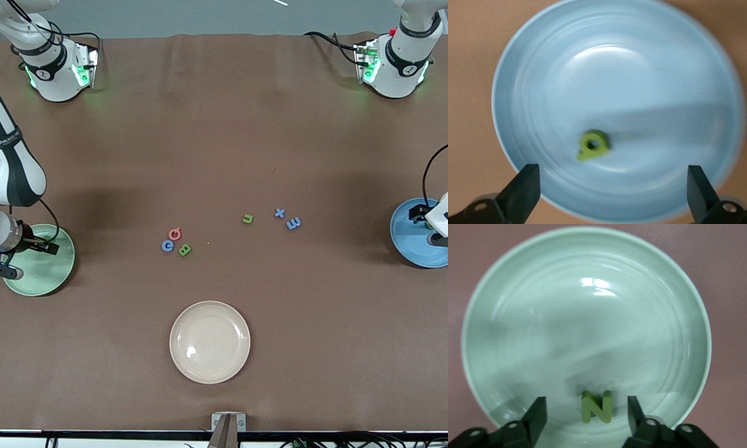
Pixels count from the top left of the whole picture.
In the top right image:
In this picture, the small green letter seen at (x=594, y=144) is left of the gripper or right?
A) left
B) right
A
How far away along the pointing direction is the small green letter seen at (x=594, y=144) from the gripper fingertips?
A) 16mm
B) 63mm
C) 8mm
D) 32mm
B
